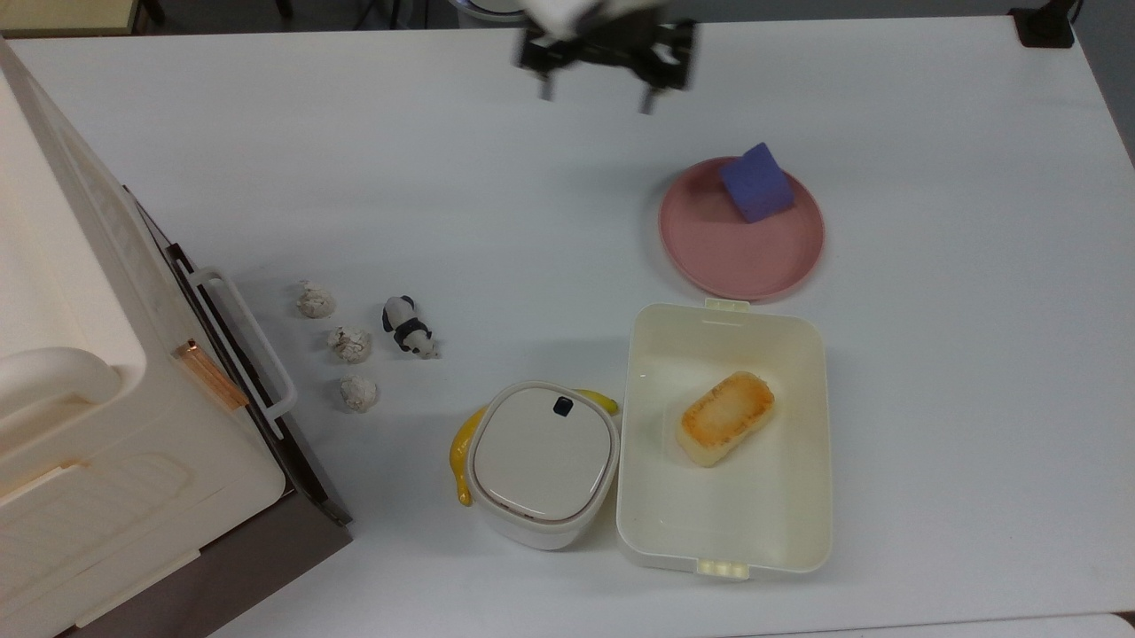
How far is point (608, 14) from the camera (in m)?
0.577
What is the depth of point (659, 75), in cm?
68.3
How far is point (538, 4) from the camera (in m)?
0.527
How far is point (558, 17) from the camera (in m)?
0.525
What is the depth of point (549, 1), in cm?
52.2
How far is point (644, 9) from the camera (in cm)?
57.7
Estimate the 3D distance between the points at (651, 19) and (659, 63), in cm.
9.1
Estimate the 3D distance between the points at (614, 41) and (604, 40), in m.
0.007
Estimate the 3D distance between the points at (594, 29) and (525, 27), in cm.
7.0
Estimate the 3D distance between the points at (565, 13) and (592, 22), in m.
0.069
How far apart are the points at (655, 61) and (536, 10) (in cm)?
18.1
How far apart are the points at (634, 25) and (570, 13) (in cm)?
7.8
